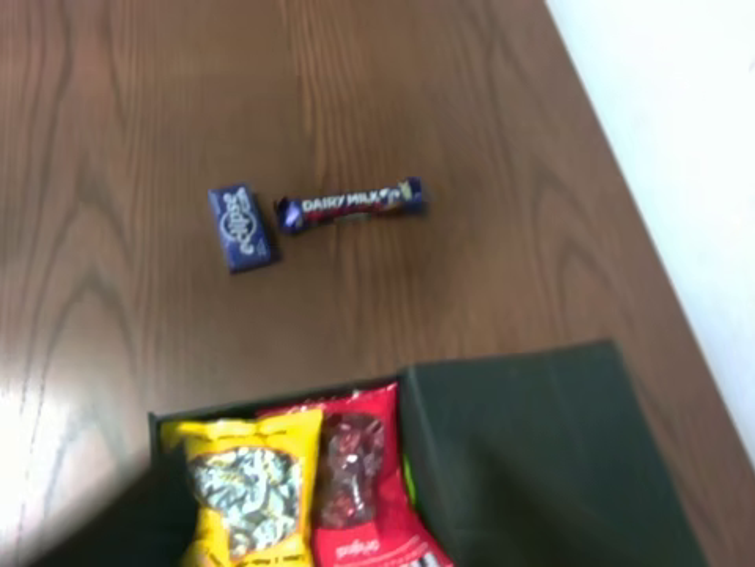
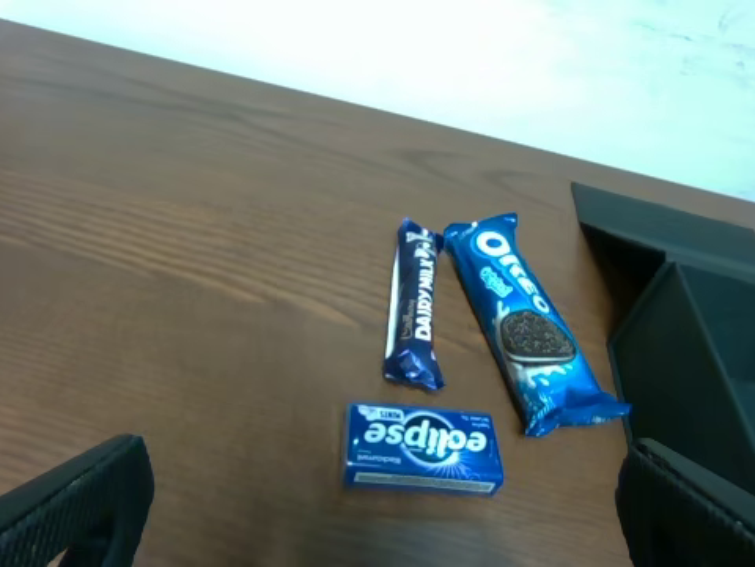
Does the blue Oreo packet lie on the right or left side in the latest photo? Right.
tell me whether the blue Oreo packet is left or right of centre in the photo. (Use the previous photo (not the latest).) Left.
